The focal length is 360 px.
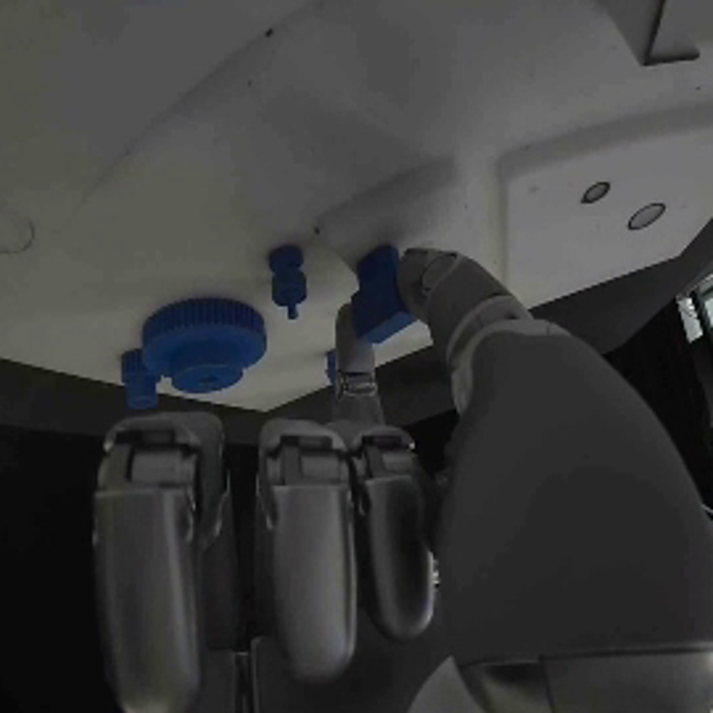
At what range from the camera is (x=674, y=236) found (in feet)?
0.55

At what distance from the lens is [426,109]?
91 mm

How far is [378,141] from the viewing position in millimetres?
99

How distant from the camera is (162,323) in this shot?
14.7cm

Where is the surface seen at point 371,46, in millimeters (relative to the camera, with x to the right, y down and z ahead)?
(1, -59, 73)

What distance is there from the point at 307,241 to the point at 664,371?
1.61m

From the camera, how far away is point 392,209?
11.7cm

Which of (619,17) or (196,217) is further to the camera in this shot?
(196,217)

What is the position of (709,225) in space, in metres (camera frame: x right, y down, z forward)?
(0.253, -0.086, 0.169)

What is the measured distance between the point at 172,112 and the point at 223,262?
2.40 inches

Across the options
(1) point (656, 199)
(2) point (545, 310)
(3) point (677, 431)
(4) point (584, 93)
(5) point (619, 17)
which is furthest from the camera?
(3) point (677, 431)

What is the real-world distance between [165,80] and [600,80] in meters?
0.12

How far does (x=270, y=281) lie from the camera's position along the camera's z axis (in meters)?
0.15

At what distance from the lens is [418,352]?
0.30 m

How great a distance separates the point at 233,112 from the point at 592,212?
5.76 inches

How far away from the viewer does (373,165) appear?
0.11 m

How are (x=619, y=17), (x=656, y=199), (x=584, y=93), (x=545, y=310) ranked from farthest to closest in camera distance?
1. (x=545, y=310)
2. (x=656, y=199)
3. (x=584, y=93)
4. (x=619, y=17)

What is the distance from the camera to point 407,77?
82mm

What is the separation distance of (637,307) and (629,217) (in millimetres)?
266

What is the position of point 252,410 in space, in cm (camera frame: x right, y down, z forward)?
(-9.8, 3.9, 32.8)

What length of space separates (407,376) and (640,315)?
32.1cm

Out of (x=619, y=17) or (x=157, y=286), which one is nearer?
(x=619, y=17)

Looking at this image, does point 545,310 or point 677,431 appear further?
point 677,431
